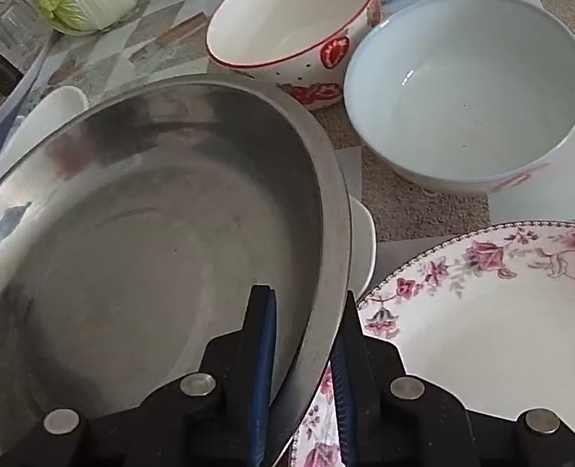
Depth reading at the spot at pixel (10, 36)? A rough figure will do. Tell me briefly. 54 centimeters or so.
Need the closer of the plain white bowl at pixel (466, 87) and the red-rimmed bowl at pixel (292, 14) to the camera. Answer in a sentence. It's the plain white bowl.
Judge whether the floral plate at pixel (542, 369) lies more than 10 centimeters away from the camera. Yep.
